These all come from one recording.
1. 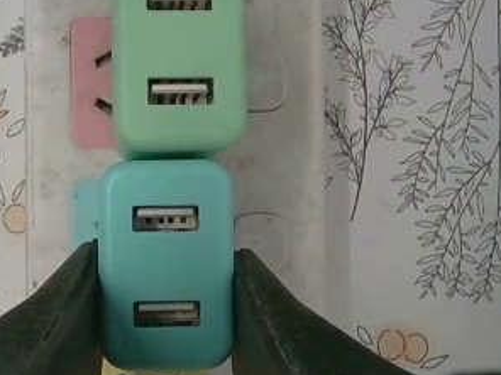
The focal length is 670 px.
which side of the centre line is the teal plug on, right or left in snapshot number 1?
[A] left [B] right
[A] left

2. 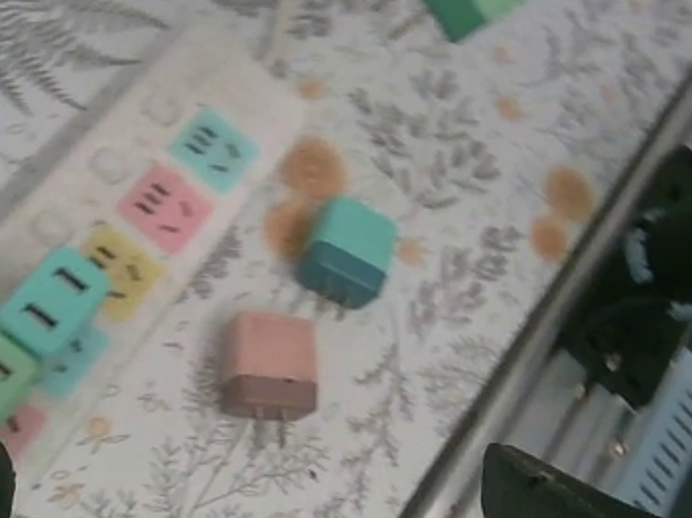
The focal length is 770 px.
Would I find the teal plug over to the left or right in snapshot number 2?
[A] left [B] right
[A] left

